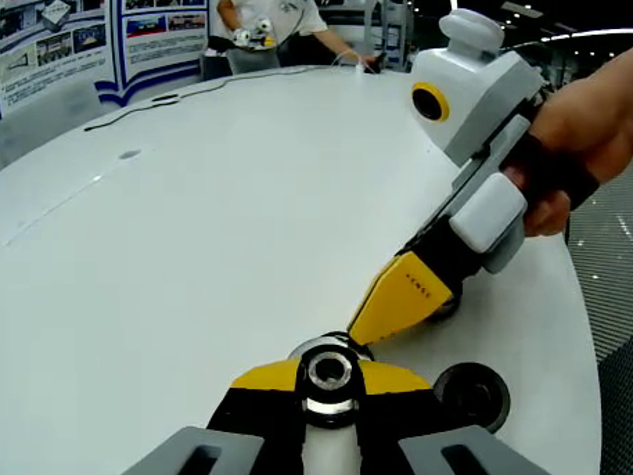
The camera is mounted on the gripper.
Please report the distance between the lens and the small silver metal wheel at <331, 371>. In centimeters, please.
Along the camera's viewing axis, the small silver metal wheel at <331, 371> is 12.8 centimeters out.
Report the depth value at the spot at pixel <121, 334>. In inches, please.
Seen from the camera, the spot at pixel <121, 334> lies at a depth of 6.0 inches.
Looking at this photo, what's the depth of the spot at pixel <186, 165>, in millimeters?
The camera is separated from the spot at pixel <186, 165> by 352 millimeters.
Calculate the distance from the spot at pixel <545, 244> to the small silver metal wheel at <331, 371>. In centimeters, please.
The small silver metal wheel at <331, 371> lies at a distance from the spot at pixel <545, 244> of about 24.0 centimeters.
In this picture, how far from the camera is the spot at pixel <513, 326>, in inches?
Relative to the camera, the spot at pixel <513, 326> sits at a depth of 6.2 inches.
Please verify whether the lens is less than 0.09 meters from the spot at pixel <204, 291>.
No.
